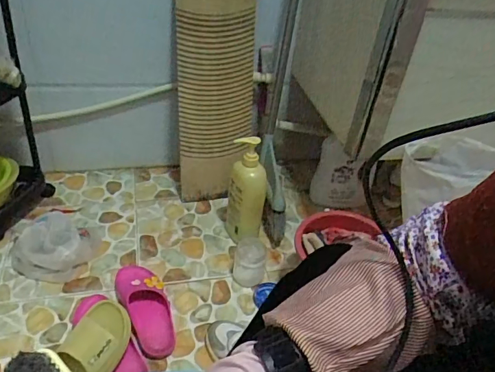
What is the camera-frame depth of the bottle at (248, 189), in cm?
108.6
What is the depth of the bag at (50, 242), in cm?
106.3
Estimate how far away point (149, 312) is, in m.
0.929
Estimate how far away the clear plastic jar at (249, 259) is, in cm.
104.5
